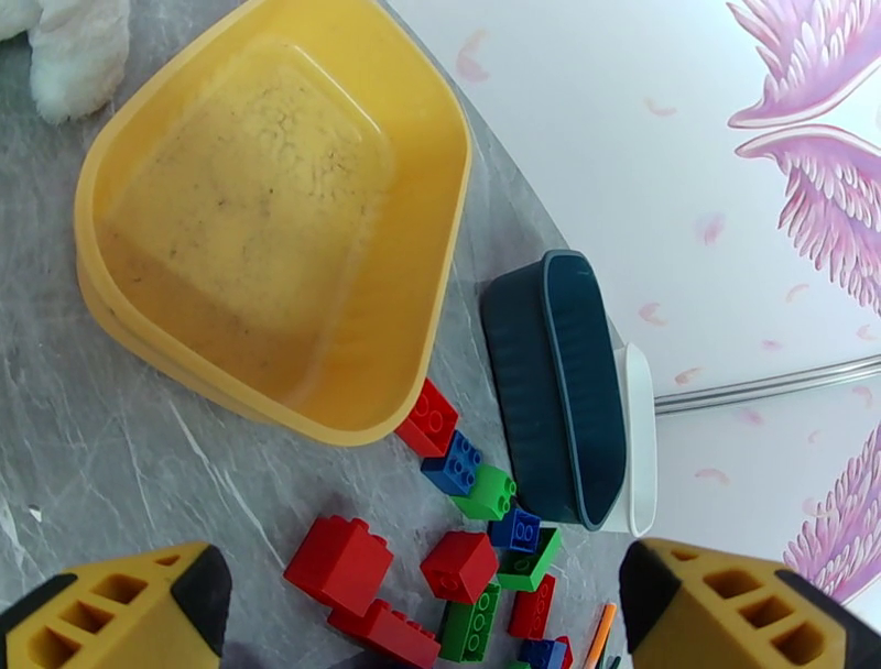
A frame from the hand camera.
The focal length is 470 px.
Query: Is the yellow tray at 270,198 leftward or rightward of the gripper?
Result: Confirmed: left.
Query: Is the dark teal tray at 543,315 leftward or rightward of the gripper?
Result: Confirmed: right.
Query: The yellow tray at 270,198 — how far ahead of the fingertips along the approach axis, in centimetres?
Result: The yellow tray at 270,198: 17.9 centimetres.
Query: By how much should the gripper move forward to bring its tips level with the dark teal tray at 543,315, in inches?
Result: Estimated 9.6 inches.
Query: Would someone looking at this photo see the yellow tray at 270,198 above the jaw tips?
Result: Yes.
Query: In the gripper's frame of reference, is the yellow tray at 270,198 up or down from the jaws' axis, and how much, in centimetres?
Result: For the arm to point straight at the yellow tray at 270,198, its up/down shift in the gripper's frame is 4.9 centimetres up.
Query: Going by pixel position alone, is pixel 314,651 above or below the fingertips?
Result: Pixel 314,651 appears below the fingertips in the image.
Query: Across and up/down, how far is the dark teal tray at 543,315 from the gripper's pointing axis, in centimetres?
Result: It's 8.3 centimetres to the right and 4.8 centimetres down in the gripper's frame.
